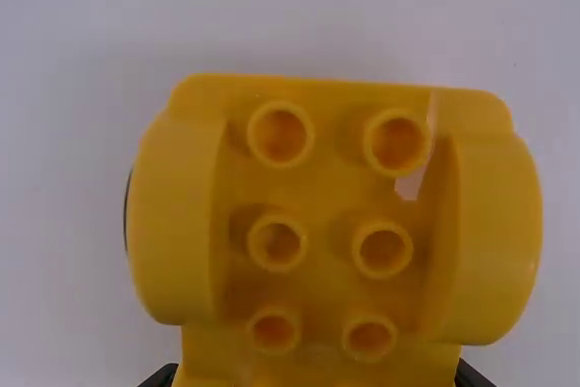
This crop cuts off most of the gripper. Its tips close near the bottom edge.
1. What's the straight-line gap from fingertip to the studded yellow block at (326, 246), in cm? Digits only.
4.4
